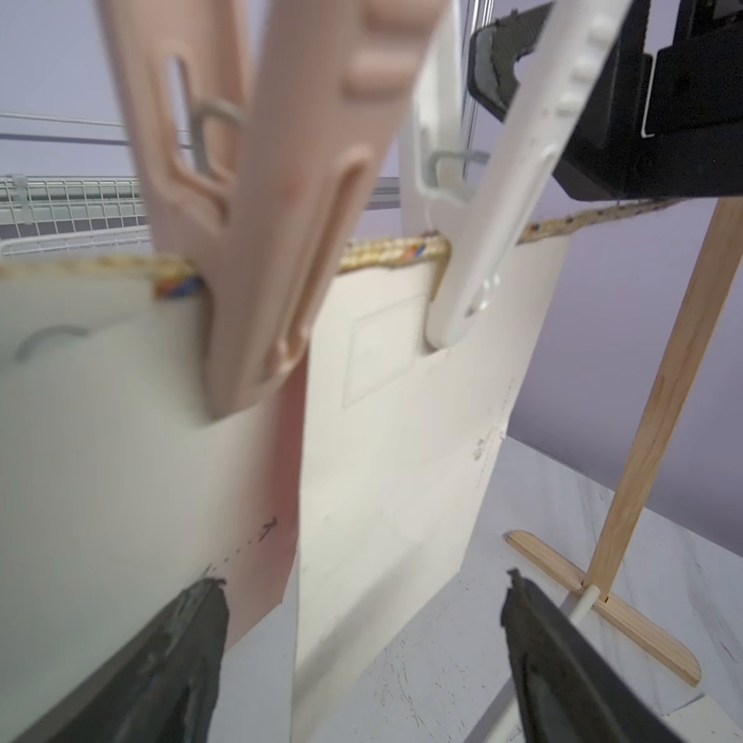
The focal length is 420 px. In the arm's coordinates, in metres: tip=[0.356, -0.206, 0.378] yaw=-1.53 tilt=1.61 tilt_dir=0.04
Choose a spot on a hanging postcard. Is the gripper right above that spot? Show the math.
Hanging postcard: at (399, 419)
Going straight down, the gripper lands at: (373, 601)
Gap right in the image ~ 0.003 m
Gap up in the image ~ 0.013 m
Image right, in the arm's axes = (cos(yaw), sin(yaw)) = (cos(-1.53), sin(-1.53)) = (0.041, -0.999)
Image up, in the arm's axes = (-sin(yaw), cos(yaw)) = (0.999, 0.041)
Move = gap right * image right + gap up * image up = 0.003 * (0.041, -0.999) + 0.013 * (0.999, 0.041) = (0.013, -0.002) m
New position = tip + move = (0.356, -0.206) + (0.013, -0.002) = (0.369, -0.208) m
Distance to move = sqrt(0.013**2 + (-0.002)**2) = 0.013 m
Lined up (within 0.02 m)? 0.013 < 0.02, so yes
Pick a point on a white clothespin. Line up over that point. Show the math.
White clothespin: at (488, 212)
Going straight down, the gripper lands at: (373, 601)
Gap right in the image ~ 0.013 m
Gap up in the image ~ 0.007 m
Image right, in the arm's axes = (cos(yaw), sin(yaw)) = (cos(-1.53), sin(-1.53)) = (0.041, -0.999)
Image up, in the arm's axes = (-sin(yaw), cos(yaw)) = (0.999, 0.041)
Move = gap right * image right + gap up * image up = 0.013 * (0.041, -0.999) + 0.007 * (0.999, 0.041) = (0.008, -0.013) m
New position = tip + move = (0.356, -0.206) + (0.008, -0.013) = (0.364, -0.219) m
Distance to move = sqrt(0.008**2 + (-0.013)**2) = 0.015 m
Already lined up (within 0.02 m)? 0.015 < 0.02, so yes
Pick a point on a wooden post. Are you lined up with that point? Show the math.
Wooden post: at (674, 385)
Going straight down, the gripper lands at: (373, 601)
Gap right in the image ~ 0.279 m
Gap up in the image ~ 0.269 m
Image right, in the arm's axes = (cos(yaw), sin(yaw)) = (cos(-1.53), sin(-1.53)) = (0.041, -0.999)
Image up, in the arm's axes = (-sin(yaw), cos(yaw)) = (0.999, 0.041)
Move = gap right * image right + gap up * image up = 0.279 * (0.041, -0.999) + 0.269 * (0.999, 0.041) = (0.280, -0.268) m
New position = tip + move = (0.356, -0.206) + (0.280, -0.268) = (0.636, -0.474) m
Distance to move = sqrt(0.280**2 + (-0.268)**2) = 0.388 m
Lined up (within 0.02 m)? 0.388 >= 0.02, so no
